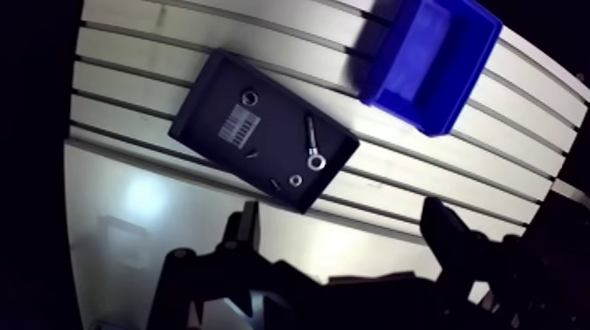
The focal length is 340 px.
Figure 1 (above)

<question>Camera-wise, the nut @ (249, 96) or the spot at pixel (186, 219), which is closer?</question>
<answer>The nut @ (249, 96)</answer>
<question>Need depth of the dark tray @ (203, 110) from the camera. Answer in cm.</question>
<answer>About 41.8 centimeters</answer>
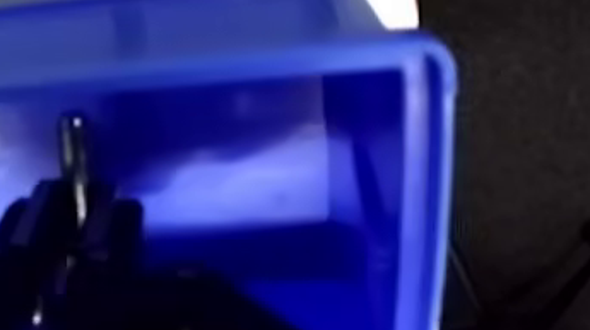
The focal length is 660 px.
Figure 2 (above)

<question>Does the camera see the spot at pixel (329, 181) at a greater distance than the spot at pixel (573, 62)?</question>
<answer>No</answer>
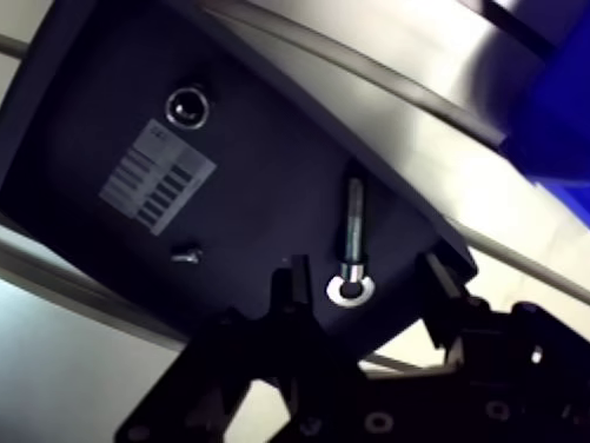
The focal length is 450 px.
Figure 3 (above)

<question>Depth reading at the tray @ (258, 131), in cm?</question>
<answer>About 18.8 centimeters</answer>
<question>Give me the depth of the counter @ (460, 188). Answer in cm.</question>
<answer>About 20.9 centimeters</answer>
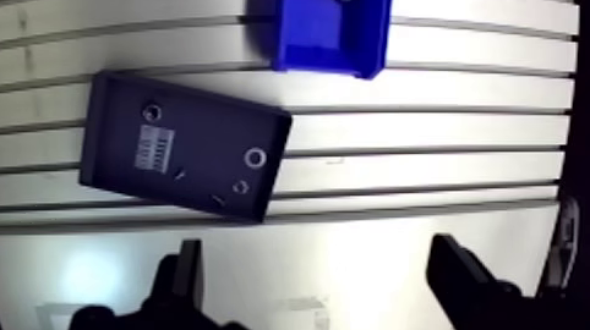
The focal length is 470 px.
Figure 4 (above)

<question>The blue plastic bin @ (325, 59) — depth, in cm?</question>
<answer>About 47.5 centimeters</answer>
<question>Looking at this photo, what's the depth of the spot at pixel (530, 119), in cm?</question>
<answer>About 55.5 centimeters</answer>
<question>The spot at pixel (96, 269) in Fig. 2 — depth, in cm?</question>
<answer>About 12.7 centimeters</answer>
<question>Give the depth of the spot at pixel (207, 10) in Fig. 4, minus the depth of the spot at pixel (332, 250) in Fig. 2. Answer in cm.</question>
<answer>26.5 centimeters</answer>
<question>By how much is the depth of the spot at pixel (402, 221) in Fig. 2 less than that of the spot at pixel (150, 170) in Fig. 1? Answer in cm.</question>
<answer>33.7 centimeters</answer>
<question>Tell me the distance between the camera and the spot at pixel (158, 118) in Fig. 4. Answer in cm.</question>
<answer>About 47.4 centimeters</answer>
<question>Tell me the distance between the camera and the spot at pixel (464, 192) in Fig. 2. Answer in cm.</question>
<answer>About 123.8 centimeters</answer>
